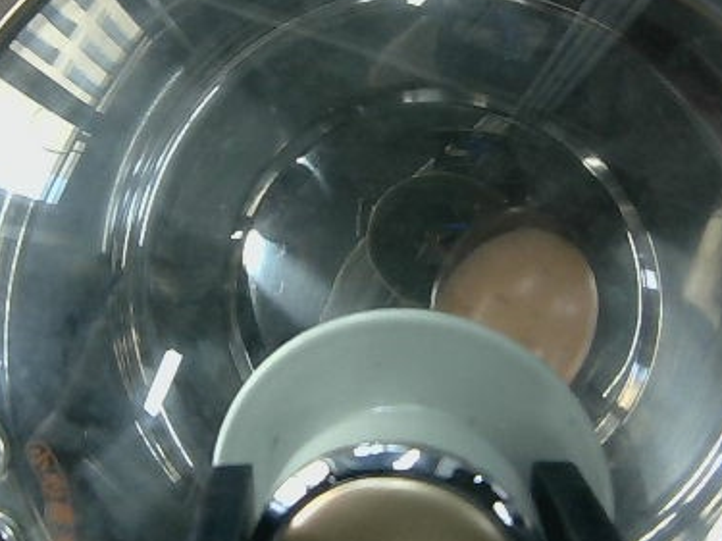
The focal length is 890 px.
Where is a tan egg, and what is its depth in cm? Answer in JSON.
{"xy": [526, 285], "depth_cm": 26.5}
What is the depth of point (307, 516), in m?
0.128
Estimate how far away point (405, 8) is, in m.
0.231
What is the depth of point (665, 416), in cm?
25.9
